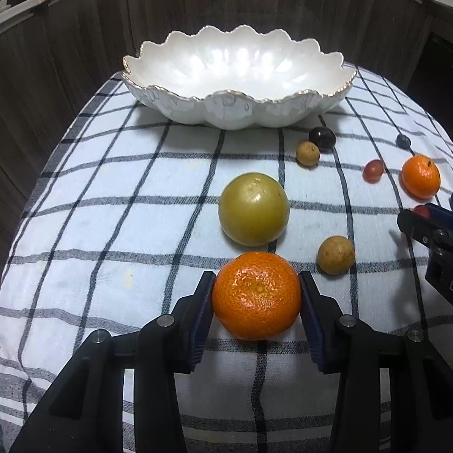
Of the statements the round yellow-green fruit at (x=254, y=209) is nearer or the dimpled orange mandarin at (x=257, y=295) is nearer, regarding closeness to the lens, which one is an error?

the round yellow-green fruit is nearer

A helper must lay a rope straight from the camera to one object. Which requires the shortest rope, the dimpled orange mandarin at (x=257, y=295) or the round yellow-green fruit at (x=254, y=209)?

the dimpled orange mandarin

